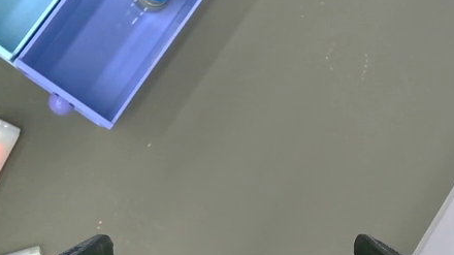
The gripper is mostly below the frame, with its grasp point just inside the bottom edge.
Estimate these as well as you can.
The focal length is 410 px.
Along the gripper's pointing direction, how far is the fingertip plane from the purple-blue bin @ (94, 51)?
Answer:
9.1 inches
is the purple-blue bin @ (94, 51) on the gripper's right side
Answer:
nope
